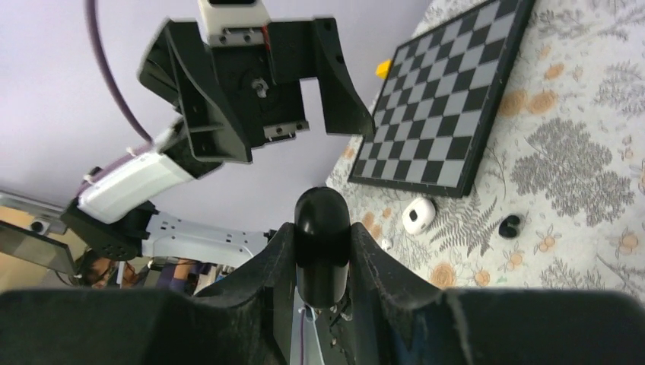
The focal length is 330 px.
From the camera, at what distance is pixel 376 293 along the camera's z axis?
69mm

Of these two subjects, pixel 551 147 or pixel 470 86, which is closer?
pixel 551 147

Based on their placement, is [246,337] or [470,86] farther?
[470,86]

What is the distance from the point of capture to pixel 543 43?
0.40 m

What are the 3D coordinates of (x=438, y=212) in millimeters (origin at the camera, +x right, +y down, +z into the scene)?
(158, 37, 459)

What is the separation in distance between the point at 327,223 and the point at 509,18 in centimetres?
46.8

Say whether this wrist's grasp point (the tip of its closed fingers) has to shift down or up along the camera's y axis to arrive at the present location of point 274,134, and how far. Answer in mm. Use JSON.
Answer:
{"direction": "up", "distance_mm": 64}

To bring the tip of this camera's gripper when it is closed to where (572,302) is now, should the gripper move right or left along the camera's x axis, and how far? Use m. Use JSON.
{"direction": "right", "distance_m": 0.025}

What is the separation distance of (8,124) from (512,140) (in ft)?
3.09

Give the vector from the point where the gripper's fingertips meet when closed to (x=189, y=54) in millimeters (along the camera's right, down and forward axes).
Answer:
(-95, -111, 80)

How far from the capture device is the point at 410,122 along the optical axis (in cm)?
56.1

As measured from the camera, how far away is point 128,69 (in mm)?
679

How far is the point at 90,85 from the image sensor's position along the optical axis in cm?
68.1

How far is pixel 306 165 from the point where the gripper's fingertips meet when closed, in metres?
0.73

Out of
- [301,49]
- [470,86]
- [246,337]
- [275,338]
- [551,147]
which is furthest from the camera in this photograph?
[470,86]

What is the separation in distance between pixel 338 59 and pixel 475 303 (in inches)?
10.73

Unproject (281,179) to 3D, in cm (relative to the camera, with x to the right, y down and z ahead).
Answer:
(-11.9, -1.7, 88.1)

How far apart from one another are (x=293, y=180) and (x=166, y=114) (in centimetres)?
34.5

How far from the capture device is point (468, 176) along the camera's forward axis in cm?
40.9

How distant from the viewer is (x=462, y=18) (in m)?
0.54

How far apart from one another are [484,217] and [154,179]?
409 mm

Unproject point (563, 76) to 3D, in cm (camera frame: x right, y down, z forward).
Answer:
(26.7, -12.3, 36.4)

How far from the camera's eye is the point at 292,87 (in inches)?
11.77

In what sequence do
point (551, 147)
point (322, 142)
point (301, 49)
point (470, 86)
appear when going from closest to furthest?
point (301, 49) → point (551, 147) → point (470, 86) → point (322, 142)

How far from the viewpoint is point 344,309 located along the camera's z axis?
56.3cm

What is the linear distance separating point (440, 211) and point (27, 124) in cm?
84.5

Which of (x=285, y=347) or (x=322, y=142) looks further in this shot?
(x=322, y=142)
